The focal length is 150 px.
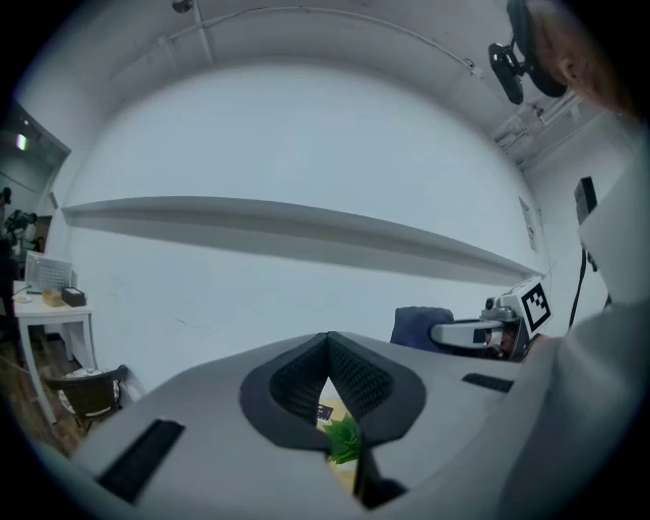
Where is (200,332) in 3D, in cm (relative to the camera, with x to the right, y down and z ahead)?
(-51.9, 29.9, 50.9)

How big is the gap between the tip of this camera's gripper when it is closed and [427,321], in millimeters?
177

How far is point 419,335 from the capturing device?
0.19m

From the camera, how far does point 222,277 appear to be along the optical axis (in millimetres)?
558

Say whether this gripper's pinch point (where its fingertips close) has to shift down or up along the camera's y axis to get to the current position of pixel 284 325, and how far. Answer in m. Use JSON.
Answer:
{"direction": "down", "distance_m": 0.197}

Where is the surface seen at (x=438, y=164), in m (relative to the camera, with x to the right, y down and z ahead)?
(0.601, -0.515, 0.613)

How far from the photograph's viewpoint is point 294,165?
0.49m

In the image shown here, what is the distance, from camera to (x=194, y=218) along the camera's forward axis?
22.38 inches

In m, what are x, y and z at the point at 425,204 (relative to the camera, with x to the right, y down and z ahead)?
(0.416, -0.236, 0.542)

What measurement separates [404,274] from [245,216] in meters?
0.75

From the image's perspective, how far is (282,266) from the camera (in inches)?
23.53

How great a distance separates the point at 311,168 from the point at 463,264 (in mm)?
976

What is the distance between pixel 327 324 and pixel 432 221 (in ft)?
1.94

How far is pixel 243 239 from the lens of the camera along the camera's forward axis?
1.938 feet

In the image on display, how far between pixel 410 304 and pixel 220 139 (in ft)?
3.69

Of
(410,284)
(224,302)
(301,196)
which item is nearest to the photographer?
(301,196)

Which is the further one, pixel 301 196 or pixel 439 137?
pixel 439 137

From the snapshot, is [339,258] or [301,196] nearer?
[301,196]

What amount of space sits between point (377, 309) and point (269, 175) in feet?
2.21

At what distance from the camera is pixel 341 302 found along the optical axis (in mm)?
609

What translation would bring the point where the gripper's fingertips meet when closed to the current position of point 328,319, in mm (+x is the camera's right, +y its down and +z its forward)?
(11, 178, 482)

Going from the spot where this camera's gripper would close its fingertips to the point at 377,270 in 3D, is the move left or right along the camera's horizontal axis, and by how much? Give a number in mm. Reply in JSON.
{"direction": "right", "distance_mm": 225}

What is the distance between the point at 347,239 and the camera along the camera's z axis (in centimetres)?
64.8

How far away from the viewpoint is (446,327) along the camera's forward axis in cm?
17.0

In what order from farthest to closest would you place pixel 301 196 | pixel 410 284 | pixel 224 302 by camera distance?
pixel 410 284 > pixel 224 302 > pixel 301 196

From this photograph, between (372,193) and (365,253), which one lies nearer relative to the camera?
(372,193)

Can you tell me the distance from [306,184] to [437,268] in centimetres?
74.7
